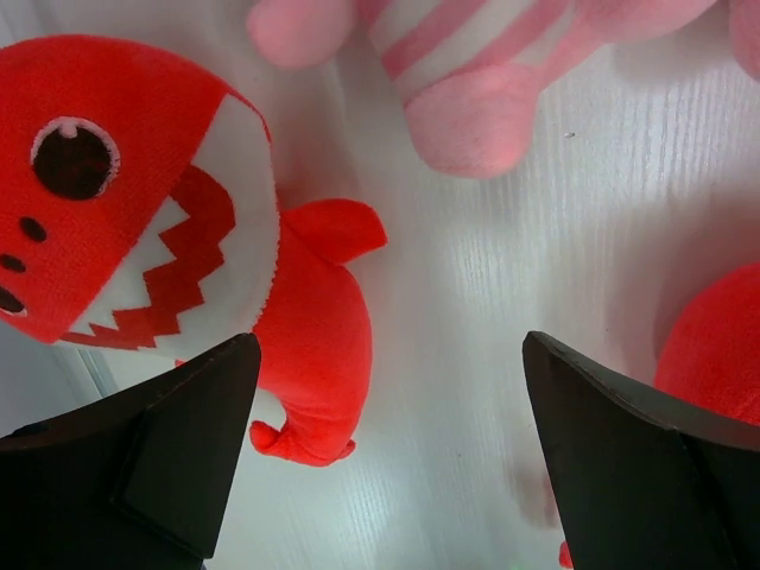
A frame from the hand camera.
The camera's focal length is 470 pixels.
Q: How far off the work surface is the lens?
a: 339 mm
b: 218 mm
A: b
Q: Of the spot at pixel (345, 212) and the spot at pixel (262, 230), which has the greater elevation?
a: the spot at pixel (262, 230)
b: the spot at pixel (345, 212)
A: a
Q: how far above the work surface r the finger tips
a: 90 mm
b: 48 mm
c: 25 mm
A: a
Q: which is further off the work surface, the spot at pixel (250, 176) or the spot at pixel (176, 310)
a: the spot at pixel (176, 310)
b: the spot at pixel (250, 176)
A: a
